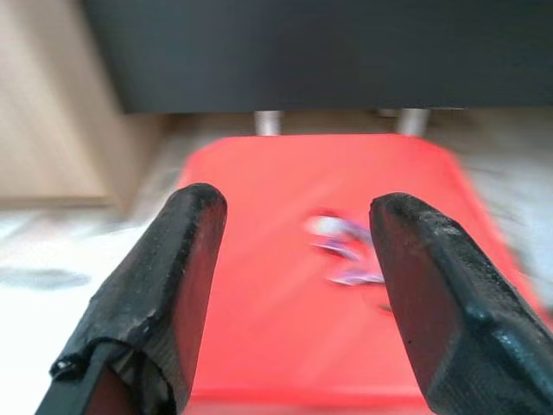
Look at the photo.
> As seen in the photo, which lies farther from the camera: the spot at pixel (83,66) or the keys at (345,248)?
spot at pixel (83,66)
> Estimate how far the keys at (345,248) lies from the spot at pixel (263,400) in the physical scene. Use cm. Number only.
11.7
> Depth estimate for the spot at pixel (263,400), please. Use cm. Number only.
18.9
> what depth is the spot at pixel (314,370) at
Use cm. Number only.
19.7
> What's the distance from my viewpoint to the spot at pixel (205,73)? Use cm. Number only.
83.0
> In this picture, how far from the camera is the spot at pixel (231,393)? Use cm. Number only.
19.1
